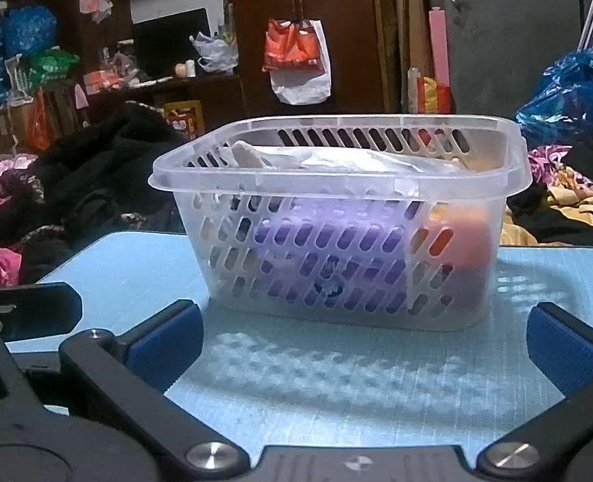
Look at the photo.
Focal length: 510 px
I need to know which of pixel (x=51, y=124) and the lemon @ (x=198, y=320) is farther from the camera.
No lemon in this image.
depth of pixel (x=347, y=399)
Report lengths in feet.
Approx. 1 foot.
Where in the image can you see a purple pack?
(x=331, y=262)
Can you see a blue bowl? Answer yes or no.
No.
